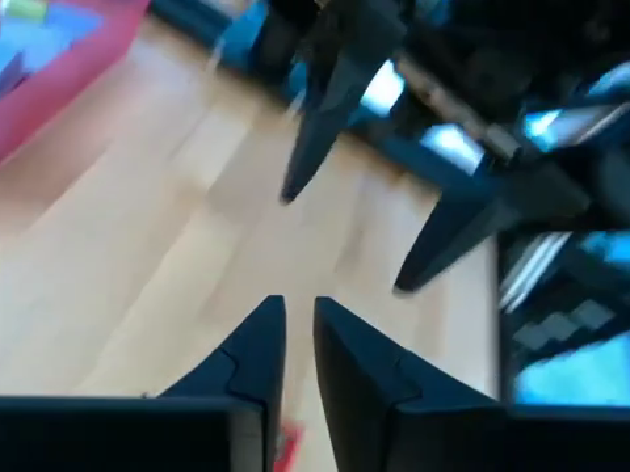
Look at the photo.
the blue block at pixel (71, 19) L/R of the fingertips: left
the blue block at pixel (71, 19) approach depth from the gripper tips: 0.34 m
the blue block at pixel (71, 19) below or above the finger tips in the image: above
